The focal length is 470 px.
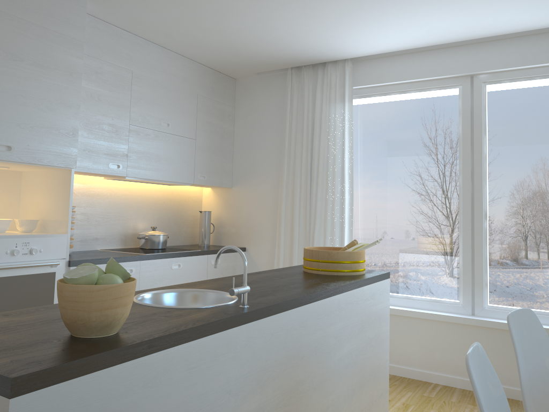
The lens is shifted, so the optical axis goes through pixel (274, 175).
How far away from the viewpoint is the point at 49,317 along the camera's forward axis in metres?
1.45

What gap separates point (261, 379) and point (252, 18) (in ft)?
8.44

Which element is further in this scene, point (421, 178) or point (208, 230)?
point (208, 230)

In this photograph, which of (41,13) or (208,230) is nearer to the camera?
(41,13)

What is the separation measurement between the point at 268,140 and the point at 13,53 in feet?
8.15

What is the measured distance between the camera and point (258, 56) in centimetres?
428

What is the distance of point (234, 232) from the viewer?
487 cm

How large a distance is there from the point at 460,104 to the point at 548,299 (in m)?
1.62

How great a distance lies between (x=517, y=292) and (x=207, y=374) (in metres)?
2.98

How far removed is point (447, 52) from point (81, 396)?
3.72 metres

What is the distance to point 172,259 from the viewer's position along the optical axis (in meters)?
3.88

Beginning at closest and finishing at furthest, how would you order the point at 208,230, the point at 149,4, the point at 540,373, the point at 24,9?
the point at 540,373, the point at 24,9, the point at 149,4, the point at 208,230

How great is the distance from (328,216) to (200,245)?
1.39 m

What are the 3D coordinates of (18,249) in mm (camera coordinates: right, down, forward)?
(-1501, 432, 2783)

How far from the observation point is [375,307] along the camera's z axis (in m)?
2.72

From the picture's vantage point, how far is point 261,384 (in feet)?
5.54

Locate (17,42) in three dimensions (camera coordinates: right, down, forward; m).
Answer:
(-1.51, -0.78, 2.79)

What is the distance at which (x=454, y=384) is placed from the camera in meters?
3.66

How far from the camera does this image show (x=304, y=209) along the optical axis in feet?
14.4

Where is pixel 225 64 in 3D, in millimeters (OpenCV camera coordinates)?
(-464, -1066, 4542)

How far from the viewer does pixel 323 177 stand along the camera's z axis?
431cm

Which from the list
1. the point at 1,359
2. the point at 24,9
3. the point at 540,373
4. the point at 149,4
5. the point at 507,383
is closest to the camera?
the point at 1,359

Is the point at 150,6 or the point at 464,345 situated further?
the point at 464,345
